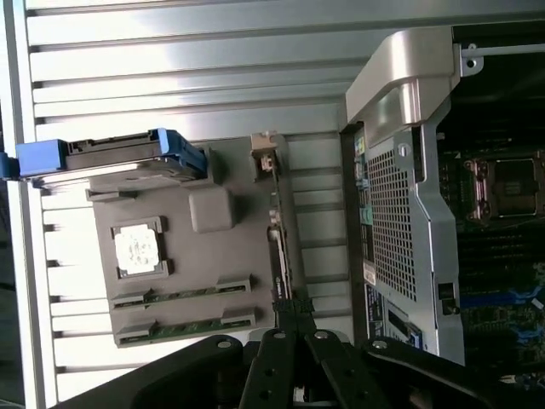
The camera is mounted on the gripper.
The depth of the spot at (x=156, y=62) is 14.6 inches.
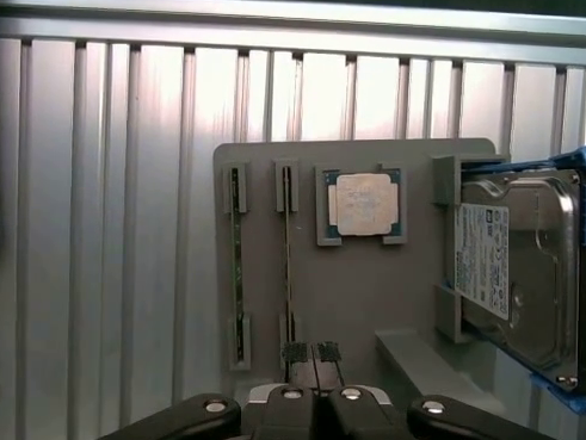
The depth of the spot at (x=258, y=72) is 13.6 inches.
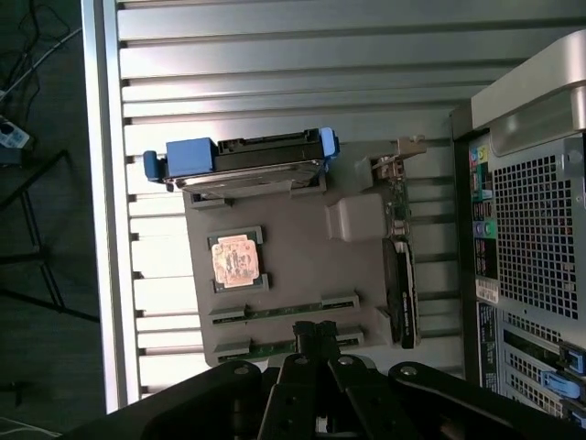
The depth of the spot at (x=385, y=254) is 12.8 inches.
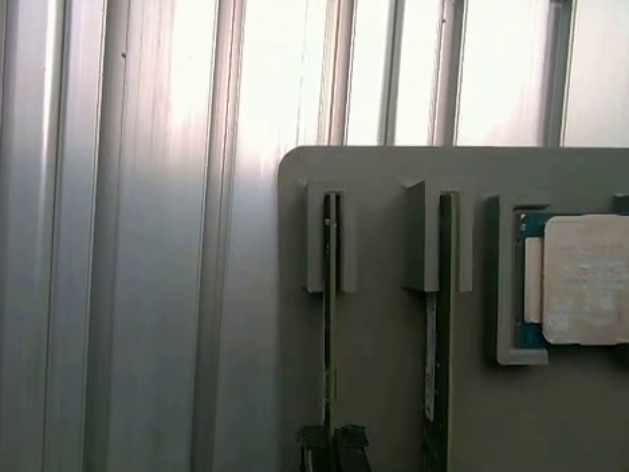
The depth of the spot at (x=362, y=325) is 7.3 inches.
